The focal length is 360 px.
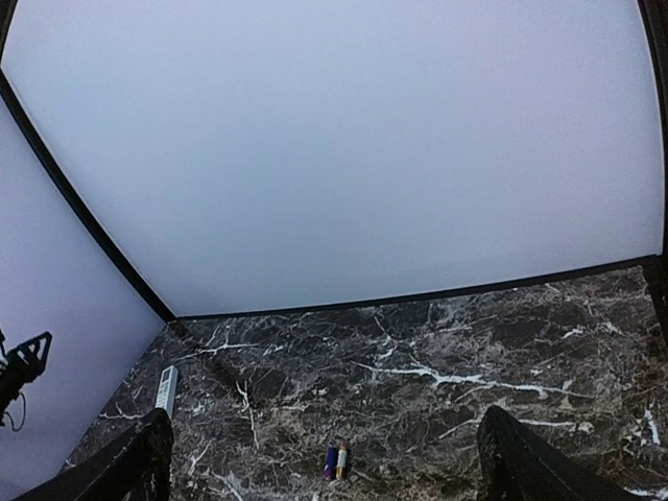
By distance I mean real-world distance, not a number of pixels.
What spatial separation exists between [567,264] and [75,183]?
3.646 ft

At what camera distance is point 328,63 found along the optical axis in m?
0.401

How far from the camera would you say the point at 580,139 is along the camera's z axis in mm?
331

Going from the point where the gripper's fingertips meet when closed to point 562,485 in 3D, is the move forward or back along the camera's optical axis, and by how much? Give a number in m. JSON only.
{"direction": "back", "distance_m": 0.043}

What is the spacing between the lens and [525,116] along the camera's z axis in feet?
1.139

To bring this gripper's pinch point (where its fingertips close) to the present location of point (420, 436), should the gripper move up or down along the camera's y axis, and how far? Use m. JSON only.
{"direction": "down", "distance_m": 0.156}

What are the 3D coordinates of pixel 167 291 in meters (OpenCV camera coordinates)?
(-0.443, 0.114, 0.941)

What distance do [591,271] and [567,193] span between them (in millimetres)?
116

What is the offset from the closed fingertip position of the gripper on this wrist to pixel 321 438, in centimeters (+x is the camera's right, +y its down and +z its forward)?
(-0.3, 18.9, 32.4)

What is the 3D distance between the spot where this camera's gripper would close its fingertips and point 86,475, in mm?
65

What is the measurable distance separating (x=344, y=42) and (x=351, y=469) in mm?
501

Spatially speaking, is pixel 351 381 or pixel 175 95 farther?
pixel 175 95

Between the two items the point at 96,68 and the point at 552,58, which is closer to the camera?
the point at 552,58

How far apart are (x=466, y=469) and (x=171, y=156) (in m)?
0.654

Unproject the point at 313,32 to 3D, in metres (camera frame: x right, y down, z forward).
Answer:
(-0.013, -0.266, 0.381)

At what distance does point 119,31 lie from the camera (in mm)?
463

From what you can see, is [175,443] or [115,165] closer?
[175,443]

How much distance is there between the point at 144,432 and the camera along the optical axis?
0.078 metres

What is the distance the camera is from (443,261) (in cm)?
52.1

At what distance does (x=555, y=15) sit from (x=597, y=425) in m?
0.417

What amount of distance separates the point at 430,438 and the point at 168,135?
614mm

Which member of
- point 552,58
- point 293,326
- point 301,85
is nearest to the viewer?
point 552,58

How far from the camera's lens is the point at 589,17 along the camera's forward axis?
0.246 meters

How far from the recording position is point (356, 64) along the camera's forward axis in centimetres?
38.9

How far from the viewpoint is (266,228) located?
622 mm

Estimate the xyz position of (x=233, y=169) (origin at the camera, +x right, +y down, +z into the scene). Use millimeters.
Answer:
(-150, -135, 568)

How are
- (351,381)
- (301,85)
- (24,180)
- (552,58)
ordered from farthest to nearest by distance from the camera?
(24,180)
(351,381)
(301,85)
(552,58)
